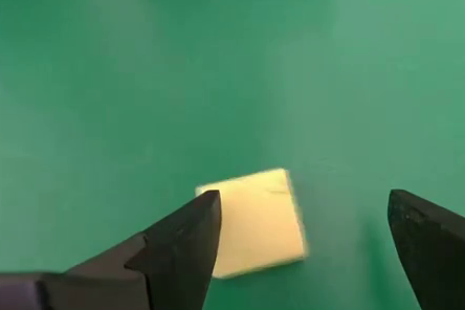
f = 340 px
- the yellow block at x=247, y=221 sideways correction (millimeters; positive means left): +18
